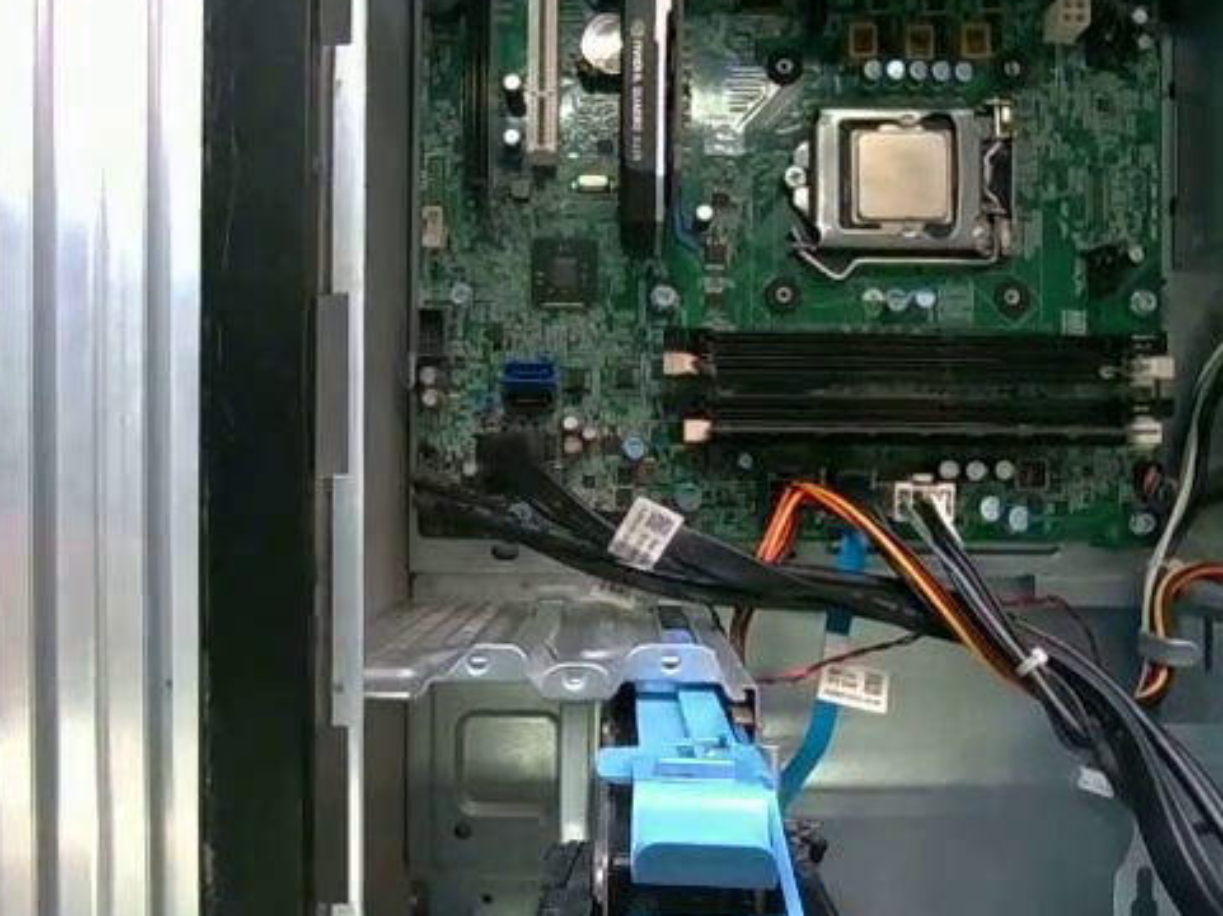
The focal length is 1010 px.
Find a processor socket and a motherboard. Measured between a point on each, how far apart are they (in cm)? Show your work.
Processor socket: pixel (888, 181), depth ≈ 32.1 cm
Motherboard: pixel (792, 174), depth ≈ 32.5 cm
Difference in the image plane ≈ 3.1 cm
Depth difference = 32.5 - 32.1 = 0.4 cm
Total distance = sqrt(difference in the image plane^2 + depth difference^2) = sqrt(3.1^2 + 0.4^2) = 3.1 cm
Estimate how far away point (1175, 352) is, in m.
0.336
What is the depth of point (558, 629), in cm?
23.8
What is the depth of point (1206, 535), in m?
0.332
